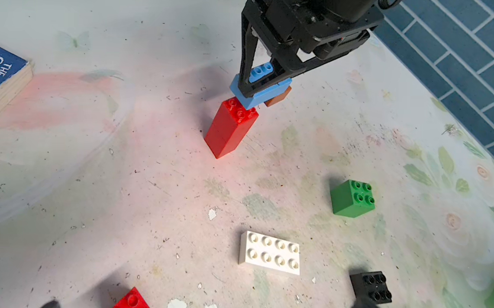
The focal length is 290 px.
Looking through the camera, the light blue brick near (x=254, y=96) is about 274 millimeters away.
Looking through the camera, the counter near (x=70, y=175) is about 291 millimeters away.
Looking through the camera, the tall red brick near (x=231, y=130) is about 327 millimeters away.
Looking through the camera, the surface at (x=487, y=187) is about 567 millimeters away.
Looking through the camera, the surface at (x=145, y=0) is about 441 millimeters away.
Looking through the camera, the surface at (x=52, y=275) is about 250 millimeters away.
